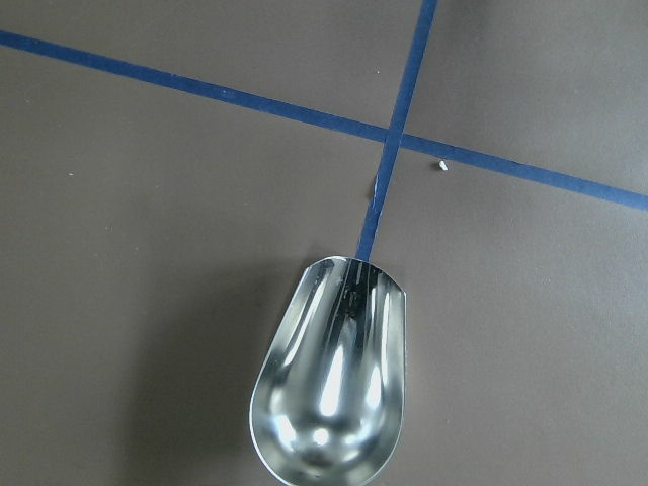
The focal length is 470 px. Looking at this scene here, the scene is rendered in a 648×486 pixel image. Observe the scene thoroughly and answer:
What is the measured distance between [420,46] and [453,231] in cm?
13.3

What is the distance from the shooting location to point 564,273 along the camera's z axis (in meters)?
0.337

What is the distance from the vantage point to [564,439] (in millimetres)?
341

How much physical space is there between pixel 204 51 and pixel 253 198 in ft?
0.358

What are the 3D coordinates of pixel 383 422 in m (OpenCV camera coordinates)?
(0.039, 0.122, 0.314)

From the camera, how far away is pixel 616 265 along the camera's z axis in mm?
337

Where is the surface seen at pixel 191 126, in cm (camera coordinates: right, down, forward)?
(-9.4, -8.2, 33.1)

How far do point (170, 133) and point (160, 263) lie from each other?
0.093 m

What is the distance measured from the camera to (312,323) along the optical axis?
0.316 m

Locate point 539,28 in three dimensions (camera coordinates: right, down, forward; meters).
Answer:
(0.151, -0.151, 0.330)

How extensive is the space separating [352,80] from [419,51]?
5.1 centimetres

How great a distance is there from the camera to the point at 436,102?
332mm

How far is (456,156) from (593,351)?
0.174 meters

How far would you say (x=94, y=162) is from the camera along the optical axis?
1.087 feet

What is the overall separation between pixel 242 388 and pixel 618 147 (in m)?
0.320

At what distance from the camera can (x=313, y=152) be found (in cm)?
33.2

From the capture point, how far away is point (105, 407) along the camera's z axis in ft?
1.105

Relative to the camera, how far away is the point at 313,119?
0.331 metres
